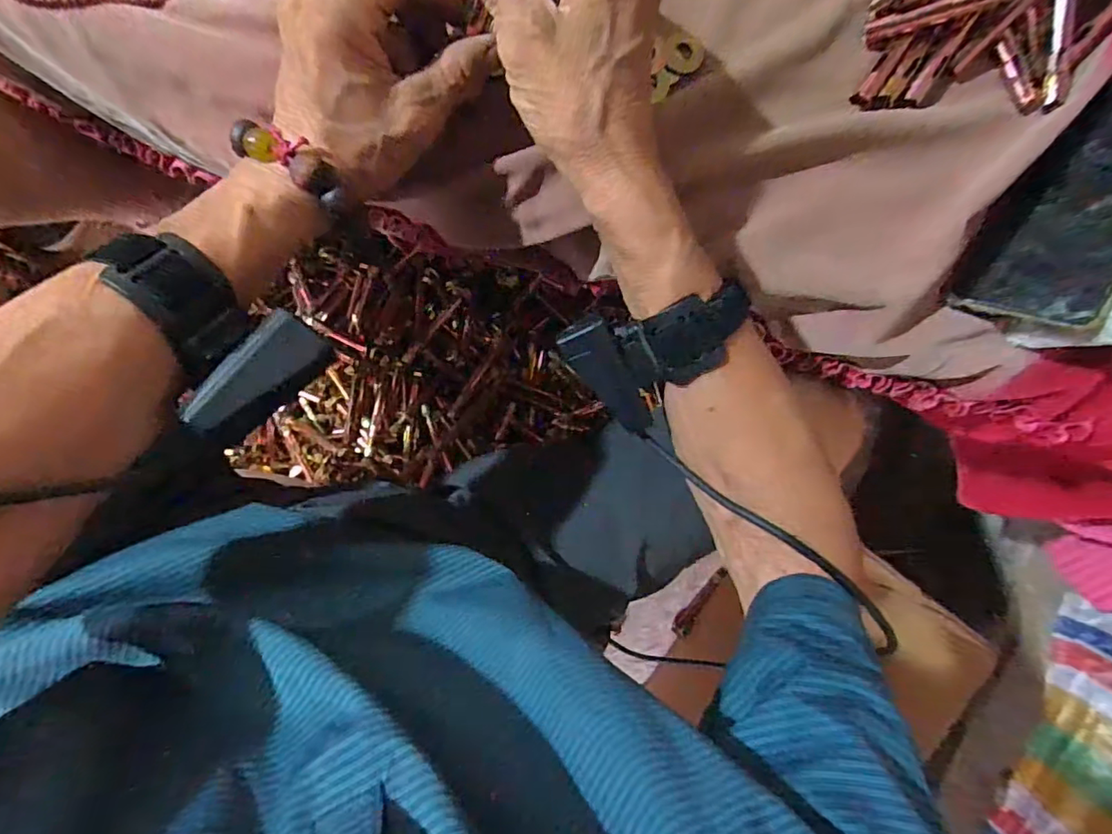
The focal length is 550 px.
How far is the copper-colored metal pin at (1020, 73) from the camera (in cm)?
32.7
